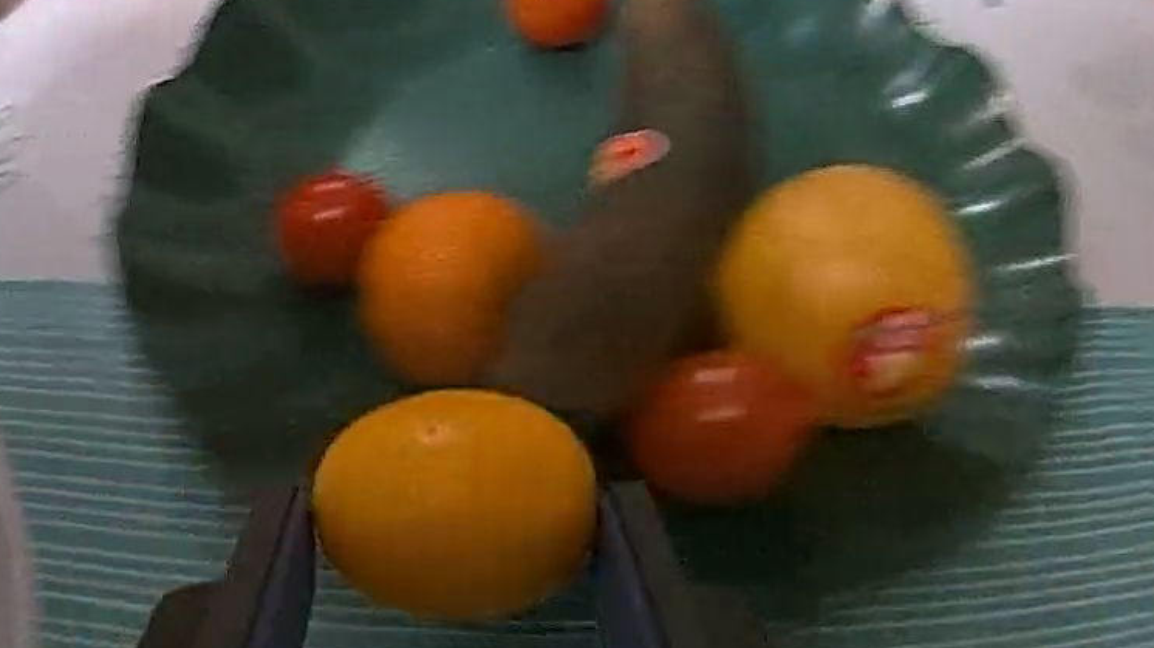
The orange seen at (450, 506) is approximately 1.4 inches in width.
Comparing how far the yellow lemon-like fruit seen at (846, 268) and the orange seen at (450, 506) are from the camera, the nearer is the orange.
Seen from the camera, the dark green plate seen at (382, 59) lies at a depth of 10.8 inches.
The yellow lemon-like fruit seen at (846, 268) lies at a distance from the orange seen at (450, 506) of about 3.9 inches.
